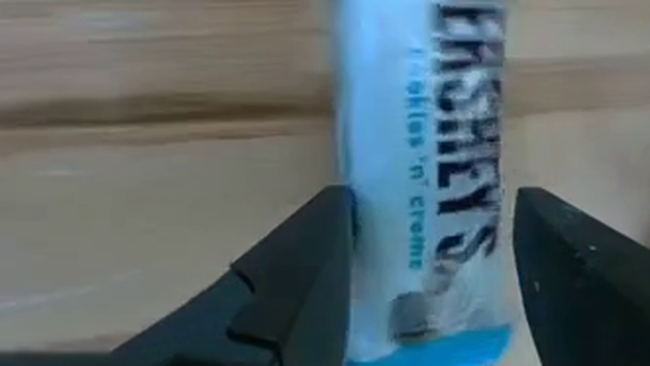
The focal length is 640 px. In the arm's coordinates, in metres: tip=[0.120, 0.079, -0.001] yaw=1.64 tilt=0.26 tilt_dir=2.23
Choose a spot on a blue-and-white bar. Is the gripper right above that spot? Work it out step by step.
Blue-and-white bar: pixel (421, 178)
Spot straight below the gripper: (451, 222)
Offset right in the picture ≈ -0.005 m
Offset up in the picture ≈ 0.008 m
Picture right, in the arm's axes = (cos(yaw), sin(yaw)) = (cos(1.64), sin(1.64)) = (-0.069, 0.998)
Picture up, in the arm's axes = (-sin(yaw), cos(yaw)) = (-0.998, -0.069)
Move = offset right * picture right + offset up * picture up = -0.005 * (-0.069, 0.998) + 0.008 * (-0.998, -0.069) = (-0.008, -0.006) m
New position = tip + move = (0.120, 0.079) + (-0.008, -0.006) = (0.112, 0.073) m
Length of the move = sqrt((-0.008)^2 + (-0.006)^2) = 0.010 m
Lined up (within 0.02 m)? 0.010 < 0.02, so yes
